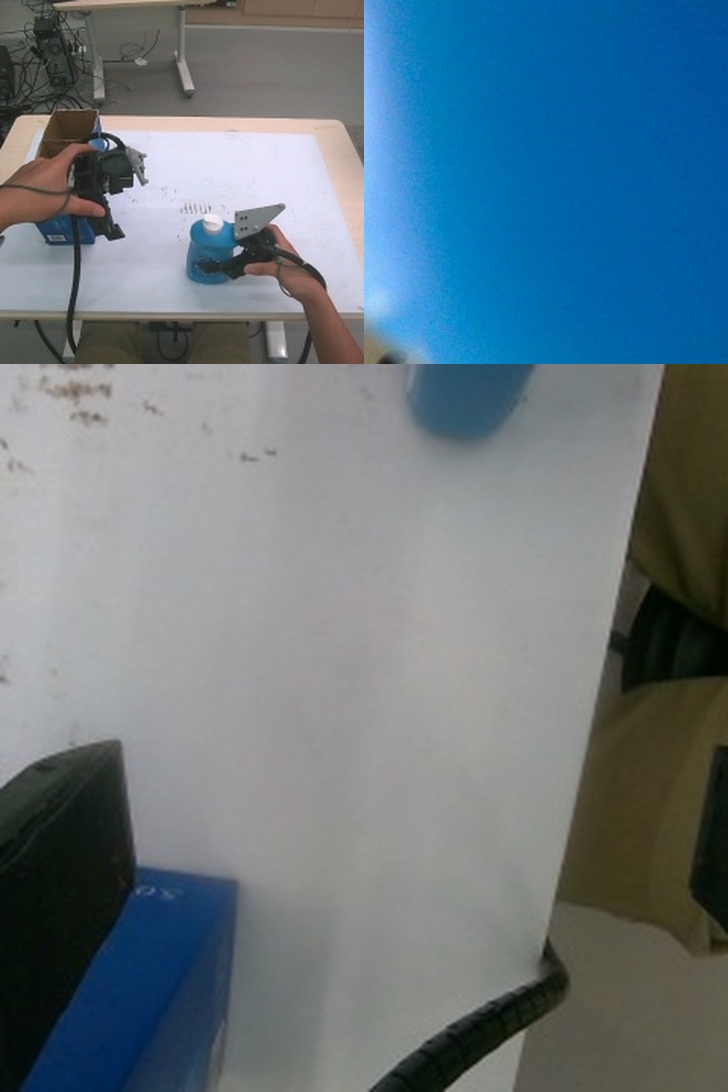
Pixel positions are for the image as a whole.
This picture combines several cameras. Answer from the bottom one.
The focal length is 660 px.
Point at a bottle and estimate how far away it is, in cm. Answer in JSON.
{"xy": [468, 398], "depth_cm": 23.5}
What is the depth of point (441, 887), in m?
0.29
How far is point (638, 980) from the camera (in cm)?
95.1
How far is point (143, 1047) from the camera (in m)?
0.17
